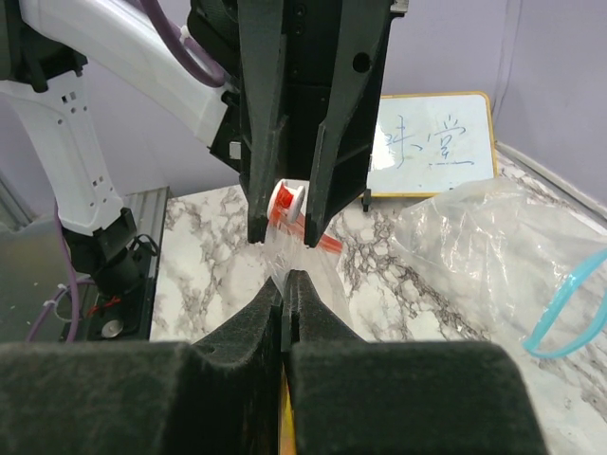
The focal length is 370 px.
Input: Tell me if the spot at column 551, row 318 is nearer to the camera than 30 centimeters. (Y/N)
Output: N.
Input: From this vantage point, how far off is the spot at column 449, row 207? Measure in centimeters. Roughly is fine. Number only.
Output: 48
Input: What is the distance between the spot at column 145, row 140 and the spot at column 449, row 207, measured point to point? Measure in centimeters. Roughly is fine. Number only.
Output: 59
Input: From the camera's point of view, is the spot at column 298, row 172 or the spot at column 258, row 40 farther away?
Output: spot at column 298, row 172
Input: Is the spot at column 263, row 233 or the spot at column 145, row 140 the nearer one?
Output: spot at column 263, row 233
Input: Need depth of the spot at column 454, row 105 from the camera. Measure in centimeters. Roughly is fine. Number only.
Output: 69
